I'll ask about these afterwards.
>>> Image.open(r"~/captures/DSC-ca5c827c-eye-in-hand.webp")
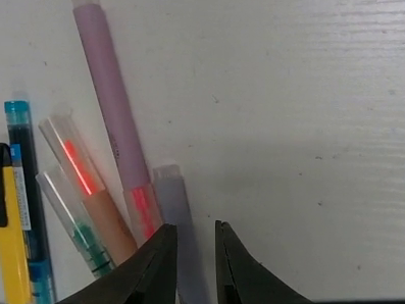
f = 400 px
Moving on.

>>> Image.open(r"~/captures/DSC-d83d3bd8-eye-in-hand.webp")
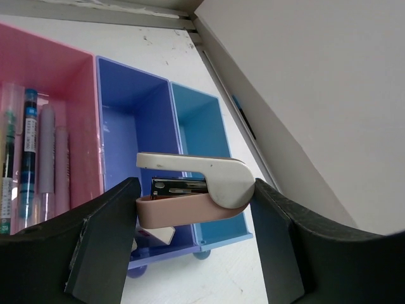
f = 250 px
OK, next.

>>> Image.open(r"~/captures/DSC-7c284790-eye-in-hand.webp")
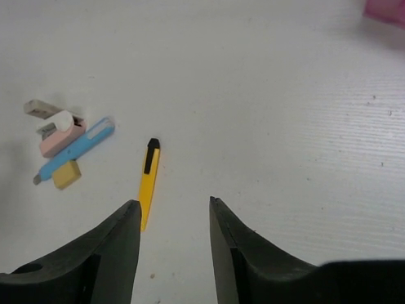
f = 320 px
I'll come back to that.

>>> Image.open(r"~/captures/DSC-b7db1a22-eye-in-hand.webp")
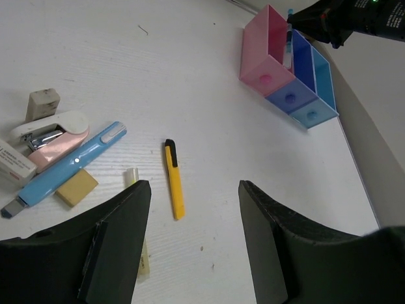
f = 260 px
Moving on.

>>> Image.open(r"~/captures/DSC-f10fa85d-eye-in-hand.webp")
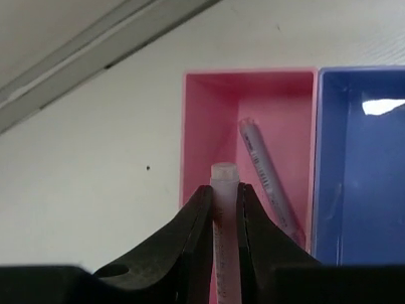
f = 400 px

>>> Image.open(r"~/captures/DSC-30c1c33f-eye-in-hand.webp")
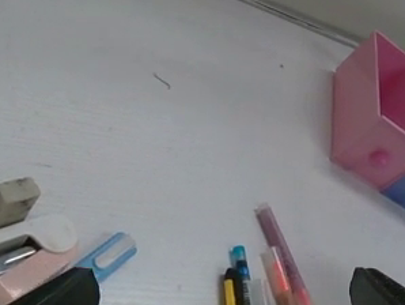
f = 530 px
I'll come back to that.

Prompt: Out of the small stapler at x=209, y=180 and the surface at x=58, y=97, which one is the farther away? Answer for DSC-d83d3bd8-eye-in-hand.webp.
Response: surface at x=58, y=97

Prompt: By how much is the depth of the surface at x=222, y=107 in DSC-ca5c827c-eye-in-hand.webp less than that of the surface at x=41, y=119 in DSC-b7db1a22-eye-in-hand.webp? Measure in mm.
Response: 75

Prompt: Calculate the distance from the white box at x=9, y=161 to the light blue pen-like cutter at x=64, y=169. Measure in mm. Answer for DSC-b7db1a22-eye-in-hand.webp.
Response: 47

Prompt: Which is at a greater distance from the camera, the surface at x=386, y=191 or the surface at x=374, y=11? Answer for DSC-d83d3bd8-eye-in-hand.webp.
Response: surface at x=386, y=191

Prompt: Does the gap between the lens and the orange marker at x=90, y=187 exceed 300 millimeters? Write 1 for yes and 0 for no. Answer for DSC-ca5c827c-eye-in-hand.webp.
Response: 0

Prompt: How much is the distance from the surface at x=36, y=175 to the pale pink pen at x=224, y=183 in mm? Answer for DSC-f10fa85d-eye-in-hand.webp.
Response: 292

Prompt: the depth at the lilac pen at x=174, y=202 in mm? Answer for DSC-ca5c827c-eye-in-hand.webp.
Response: 166

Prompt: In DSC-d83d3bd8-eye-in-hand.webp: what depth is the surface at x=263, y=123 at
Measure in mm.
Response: 491

